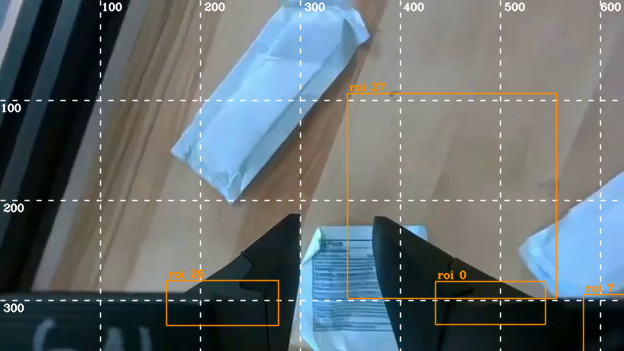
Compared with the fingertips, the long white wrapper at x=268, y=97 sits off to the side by 1 inch to the left.
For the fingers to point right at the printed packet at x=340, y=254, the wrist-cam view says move down.
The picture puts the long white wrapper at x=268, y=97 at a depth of 5 inches.
